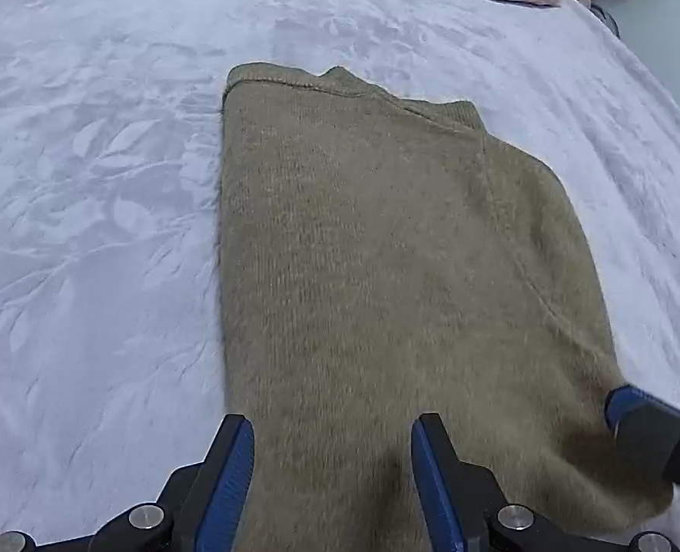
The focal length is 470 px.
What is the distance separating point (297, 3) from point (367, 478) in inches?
15.48

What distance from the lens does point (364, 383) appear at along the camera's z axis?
162 millimetres

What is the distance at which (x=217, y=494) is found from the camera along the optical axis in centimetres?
8.5

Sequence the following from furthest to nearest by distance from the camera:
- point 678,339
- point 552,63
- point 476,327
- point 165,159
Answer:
1. point 552,63
2. point 678,339
3. point 165,159
4. point 476,327

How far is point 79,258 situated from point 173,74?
0.152m

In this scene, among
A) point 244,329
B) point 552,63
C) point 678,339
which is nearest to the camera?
point 244,329

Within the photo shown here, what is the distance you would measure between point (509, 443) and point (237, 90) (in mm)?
236

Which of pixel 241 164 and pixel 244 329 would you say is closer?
pixel 244 329

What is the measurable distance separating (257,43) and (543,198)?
234 mm

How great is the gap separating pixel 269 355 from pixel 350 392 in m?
0.031

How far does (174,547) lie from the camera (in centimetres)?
6.8

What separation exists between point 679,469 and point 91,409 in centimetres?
21.0

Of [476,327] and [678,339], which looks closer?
[476,327]

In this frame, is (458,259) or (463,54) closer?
(458,259)

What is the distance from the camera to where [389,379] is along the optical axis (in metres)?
0.167

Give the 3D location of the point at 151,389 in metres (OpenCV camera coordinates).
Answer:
(-0.077, 0.046, 0.180)

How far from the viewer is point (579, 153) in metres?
0.397

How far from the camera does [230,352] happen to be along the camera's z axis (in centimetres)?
17.1

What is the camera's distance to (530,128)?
382mm

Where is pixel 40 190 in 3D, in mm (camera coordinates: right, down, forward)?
(-161, -49, 216)

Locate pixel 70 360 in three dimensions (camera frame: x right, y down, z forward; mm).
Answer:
(-114, 34, 176)

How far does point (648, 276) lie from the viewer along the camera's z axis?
0.339 m

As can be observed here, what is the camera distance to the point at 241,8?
1.152 feet
